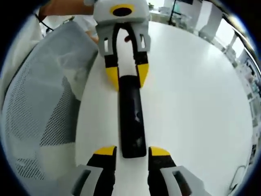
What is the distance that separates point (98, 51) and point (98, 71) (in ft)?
0.350

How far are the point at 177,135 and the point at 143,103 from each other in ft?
0.293

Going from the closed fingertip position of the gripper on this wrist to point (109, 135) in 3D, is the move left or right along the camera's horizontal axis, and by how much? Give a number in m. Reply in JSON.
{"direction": "left", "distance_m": 0.048}

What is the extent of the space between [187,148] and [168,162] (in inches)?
4.13

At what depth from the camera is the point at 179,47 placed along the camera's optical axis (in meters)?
0.258

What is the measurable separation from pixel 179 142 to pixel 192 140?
31 mm

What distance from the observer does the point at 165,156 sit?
7.4 centimetres

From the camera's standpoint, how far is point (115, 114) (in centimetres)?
15.4

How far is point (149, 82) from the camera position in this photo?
18.1 centimetres

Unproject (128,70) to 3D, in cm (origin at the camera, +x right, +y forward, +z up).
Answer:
(-0.6, 19.5, 8.1)

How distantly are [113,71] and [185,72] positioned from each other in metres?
0.195

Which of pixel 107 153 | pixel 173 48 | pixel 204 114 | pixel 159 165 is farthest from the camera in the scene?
pixel 173 48

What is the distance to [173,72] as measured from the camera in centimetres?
19.5

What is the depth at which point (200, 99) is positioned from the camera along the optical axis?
0.548 ft

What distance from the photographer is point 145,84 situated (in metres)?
0.179

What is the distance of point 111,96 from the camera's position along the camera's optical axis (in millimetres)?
167

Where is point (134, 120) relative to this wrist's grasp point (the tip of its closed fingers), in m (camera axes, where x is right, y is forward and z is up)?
(-0.006, 0.012, 0.030)

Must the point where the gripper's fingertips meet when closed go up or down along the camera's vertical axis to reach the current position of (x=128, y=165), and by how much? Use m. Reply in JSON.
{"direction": "down", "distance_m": 0.047}

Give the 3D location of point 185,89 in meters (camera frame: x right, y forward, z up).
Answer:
(0.129, 0.176, 0.036)

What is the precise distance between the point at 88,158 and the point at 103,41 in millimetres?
211

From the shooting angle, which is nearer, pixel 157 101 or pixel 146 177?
pixel 146 177

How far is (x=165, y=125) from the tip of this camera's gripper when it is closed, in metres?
0.057

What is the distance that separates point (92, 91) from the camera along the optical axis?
173 millimetres

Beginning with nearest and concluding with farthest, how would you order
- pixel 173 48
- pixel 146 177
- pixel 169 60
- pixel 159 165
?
pixel 159 165
pixel 146 177
pixel 169 60
pixel 173 48

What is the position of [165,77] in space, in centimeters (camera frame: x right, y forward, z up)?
(8.1, 18.8, 6.3)

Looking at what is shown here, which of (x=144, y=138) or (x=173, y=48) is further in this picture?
(x=173, y=48)

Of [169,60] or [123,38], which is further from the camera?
[123,38]
